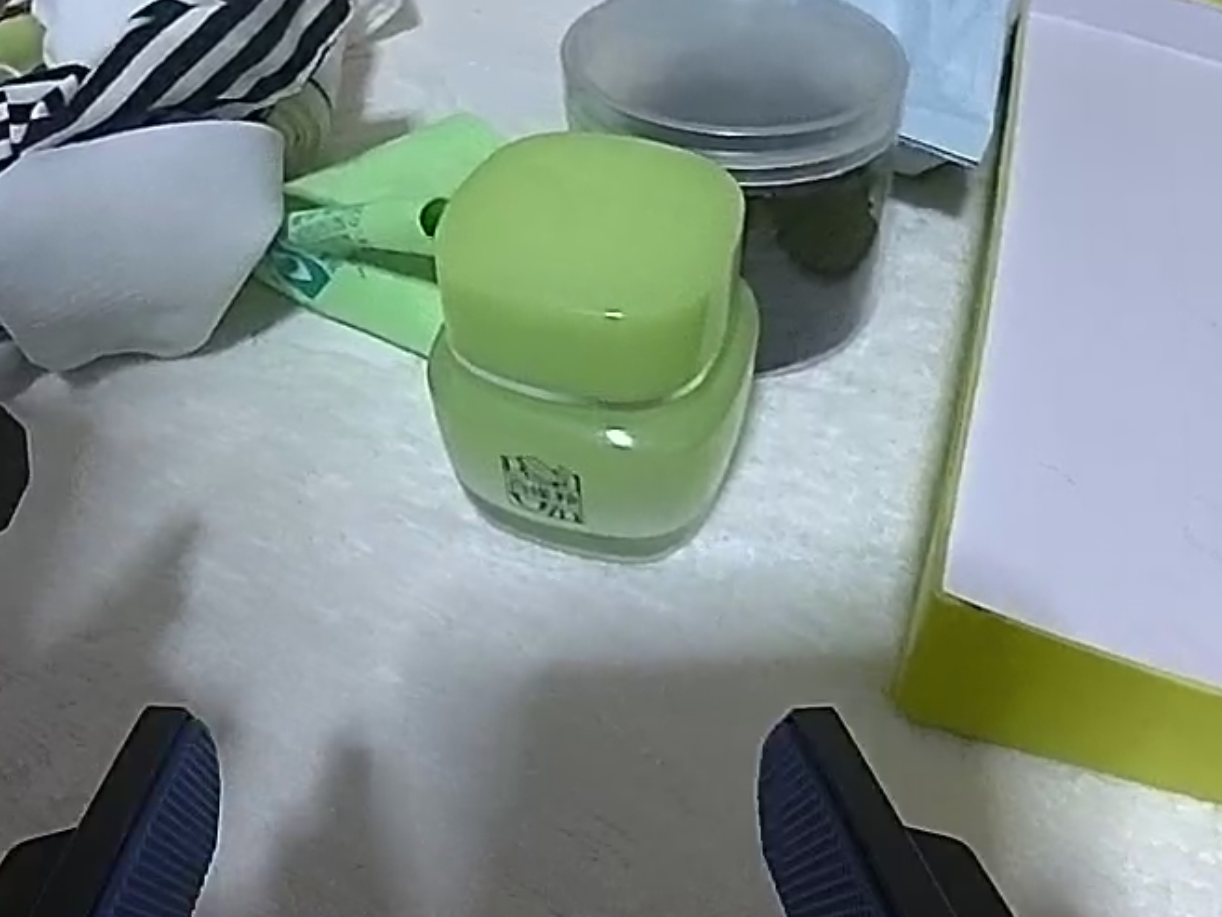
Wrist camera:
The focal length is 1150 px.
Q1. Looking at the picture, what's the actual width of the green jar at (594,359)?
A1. I'd put it at 0.051 meters.

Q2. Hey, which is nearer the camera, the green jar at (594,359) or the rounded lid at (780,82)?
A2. Should be the green jar.

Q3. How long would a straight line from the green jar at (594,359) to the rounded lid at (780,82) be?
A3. 0.077 meters or so.

